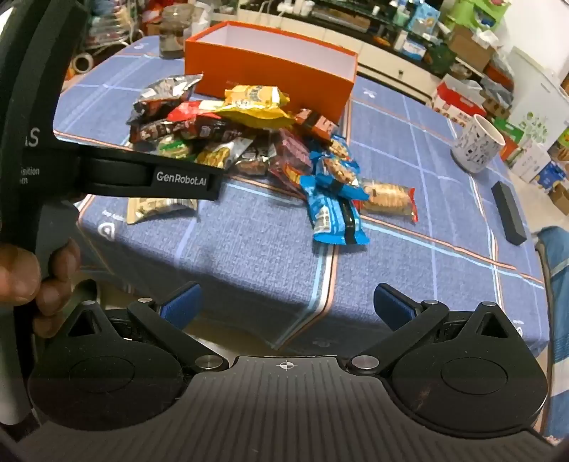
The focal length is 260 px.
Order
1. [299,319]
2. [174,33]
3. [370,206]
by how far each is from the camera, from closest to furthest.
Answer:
1. [299,319]
2. [370,206]
3. [174,33]

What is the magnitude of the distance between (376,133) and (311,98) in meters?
0.174

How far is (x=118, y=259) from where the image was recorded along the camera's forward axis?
31.2cm

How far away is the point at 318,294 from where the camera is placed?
0.290 metres

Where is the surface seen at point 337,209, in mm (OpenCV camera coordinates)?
(59, -16, 320)

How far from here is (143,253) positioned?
10.86 inches

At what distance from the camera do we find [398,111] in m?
0.566

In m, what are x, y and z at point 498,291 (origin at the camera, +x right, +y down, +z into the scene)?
(0.367, 0.121, 0.349)

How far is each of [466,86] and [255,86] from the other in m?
1.540

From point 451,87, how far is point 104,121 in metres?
1.683

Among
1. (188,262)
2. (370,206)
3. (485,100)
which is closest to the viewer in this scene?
(188,262)

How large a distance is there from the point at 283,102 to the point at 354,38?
1352mm

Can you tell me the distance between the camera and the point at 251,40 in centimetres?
45.8

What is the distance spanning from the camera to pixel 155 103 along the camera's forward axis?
12.25 inches

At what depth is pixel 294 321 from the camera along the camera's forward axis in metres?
0.319

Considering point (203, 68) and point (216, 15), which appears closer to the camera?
point (203, 68)

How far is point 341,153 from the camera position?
14.88 inches

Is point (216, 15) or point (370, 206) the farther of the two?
point (216, 15)

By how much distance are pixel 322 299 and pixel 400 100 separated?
58.5 centimetres

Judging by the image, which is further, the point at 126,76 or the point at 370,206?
the point at 126,76

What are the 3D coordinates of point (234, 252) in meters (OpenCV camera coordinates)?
(-0.062, 0.033, 0.296)

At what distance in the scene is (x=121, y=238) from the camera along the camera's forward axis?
0.272 m

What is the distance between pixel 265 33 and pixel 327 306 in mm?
519
